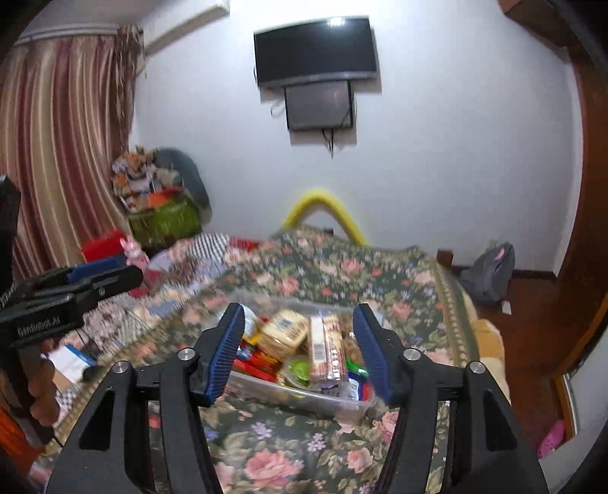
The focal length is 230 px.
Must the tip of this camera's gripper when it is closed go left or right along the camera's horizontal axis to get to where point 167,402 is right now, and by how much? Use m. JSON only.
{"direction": "left", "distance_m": 0.040}

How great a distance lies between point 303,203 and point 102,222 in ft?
5.139

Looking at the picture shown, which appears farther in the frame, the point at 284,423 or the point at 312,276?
the point at 312,276

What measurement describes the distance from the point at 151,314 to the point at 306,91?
4.430ft

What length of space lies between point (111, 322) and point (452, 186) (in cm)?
187.2

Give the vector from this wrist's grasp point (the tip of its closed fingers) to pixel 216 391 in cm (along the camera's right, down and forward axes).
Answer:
(-2.9, 1.2, -6.1)

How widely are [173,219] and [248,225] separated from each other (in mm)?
578

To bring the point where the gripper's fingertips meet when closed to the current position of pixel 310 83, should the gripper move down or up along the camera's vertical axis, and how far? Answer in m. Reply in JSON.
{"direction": "up", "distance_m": 1.013}

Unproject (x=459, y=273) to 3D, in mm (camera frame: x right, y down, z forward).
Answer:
(1103, 140, 1307)

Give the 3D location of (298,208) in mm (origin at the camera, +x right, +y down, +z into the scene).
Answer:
(12, -291, 1556)

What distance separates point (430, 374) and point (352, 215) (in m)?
1.491

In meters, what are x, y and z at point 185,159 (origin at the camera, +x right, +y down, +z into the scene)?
(-0.828, -0.693, 1.516)

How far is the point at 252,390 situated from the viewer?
0.916 ft

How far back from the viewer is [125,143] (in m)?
1.546

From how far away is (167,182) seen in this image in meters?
1.510

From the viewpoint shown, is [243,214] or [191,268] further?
[243,214]

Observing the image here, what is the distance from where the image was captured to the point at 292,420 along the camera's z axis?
25.9cm

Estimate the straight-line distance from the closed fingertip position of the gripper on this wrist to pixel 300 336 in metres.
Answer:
0.187

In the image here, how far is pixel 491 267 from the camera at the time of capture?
1.038 meters

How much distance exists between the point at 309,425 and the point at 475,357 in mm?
305

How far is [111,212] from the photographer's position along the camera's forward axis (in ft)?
4.609

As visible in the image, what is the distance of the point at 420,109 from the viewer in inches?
41.05

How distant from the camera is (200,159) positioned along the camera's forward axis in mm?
1601

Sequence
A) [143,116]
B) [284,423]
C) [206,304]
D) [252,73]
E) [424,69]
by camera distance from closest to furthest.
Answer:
[284,423], [206,304], [424,69], [252,73], [143,116]

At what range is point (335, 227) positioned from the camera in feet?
5.093

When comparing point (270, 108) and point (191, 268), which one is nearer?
point (191, 268)

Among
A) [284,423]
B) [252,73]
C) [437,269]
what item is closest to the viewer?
[284,423]
